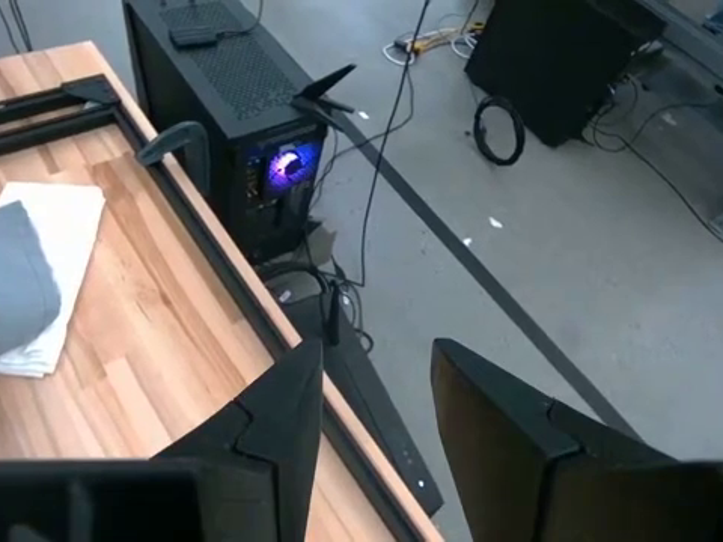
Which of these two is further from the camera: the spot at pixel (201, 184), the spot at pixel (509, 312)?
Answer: spot at pixel (509, 312)
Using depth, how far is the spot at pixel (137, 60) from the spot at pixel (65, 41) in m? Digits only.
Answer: 1.17
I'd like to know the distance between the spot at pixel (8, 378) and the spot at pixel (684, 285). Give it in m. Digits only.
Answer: 2.36
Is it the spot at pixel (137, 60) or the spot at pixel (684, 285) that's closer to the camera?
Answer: spot at pixel (137, 60)
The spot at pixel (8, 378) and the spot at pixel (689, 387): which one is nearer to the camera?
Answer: spot at pixel (8, 378)
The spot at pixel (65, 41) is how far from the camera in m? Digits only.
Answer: 2.00
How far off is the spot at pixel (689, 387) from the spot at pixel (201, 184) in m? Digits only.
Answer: 1.87
